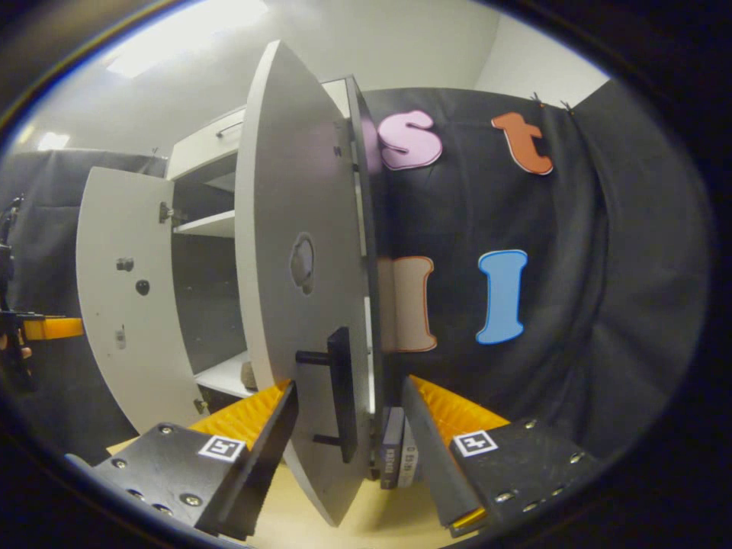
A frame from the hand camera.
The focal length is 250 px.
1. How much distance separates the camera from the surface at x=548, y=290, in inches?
20.7 inches
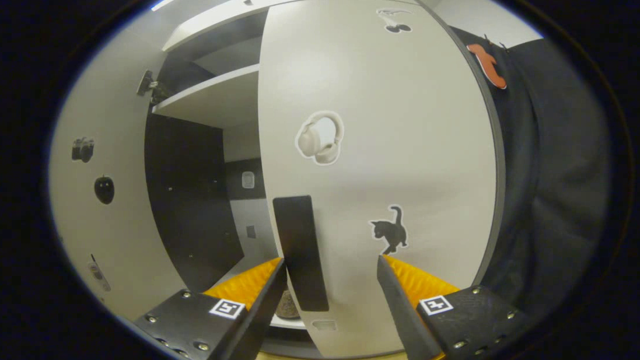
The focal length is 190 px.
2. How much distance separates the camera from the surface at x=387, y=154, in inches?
6.0 inches
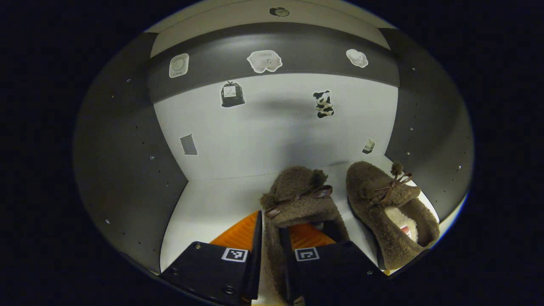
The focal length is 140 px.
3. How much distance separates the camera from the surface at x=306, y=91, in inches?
7.0 inches
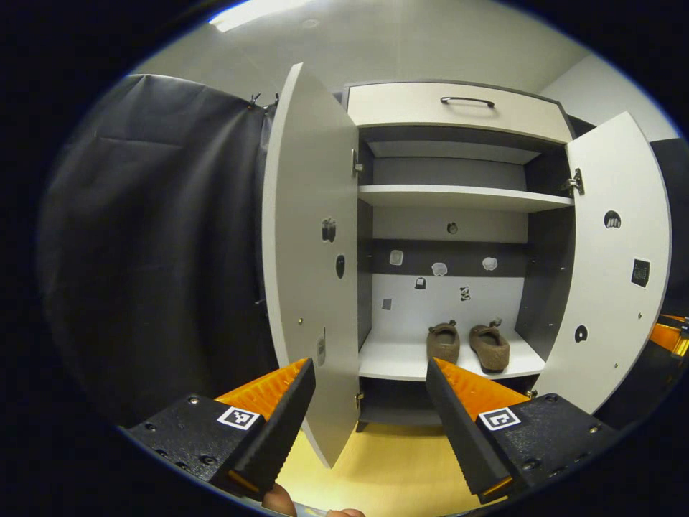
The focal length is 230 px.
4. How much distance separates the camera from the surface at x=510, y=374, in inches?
13.8 inches
